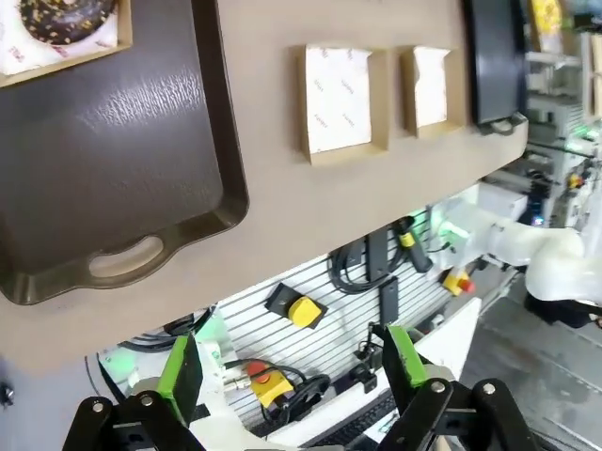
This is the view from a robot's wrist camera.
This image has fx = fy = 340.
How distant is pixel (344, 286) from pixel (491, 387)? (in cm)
66.7 centimetres.
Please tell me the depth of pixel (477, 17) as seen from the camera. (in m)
0.507 metres.
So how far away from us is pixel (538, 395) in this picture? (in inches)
122.4 inches.
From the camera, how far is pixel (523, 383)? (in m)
3.303 metres.
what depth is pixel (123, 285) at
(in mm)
307 millimetres.
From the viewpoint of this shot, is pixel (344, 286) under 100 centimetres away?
Yep.
